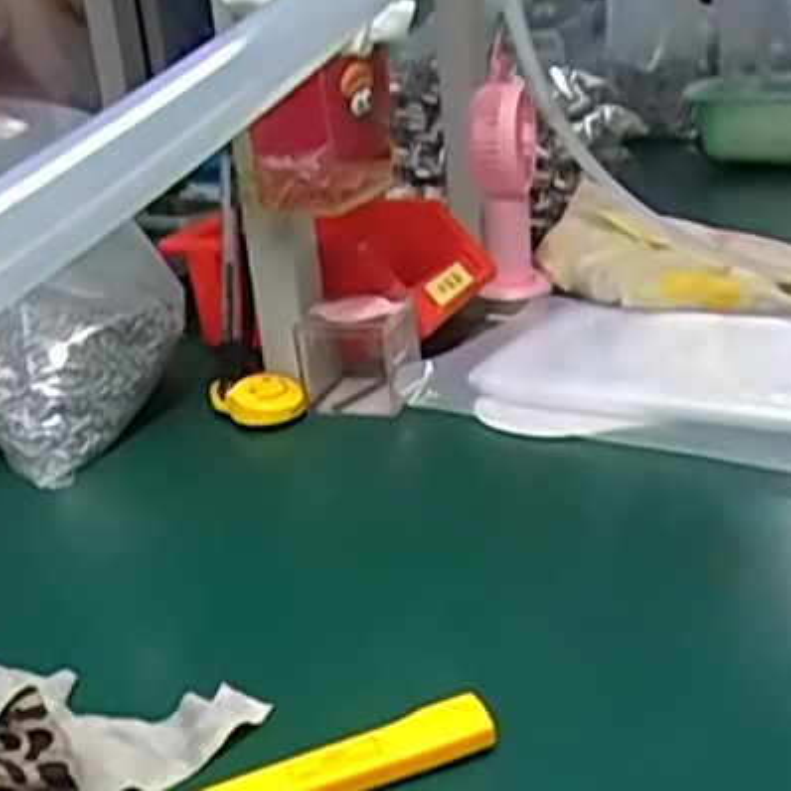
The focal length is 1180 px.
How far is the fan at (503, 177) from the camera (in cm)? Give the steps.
Opposite edges: (496, 80), (515, 301)
Physical size ≈ 16.4 cm
Size in the image = √((515 − 496)² + (301 − 80)²) = 222 px
Depth = focal length × physical size ÷ size in the image = 1180 × 16.4 ÷ 222 = 87.2 cm
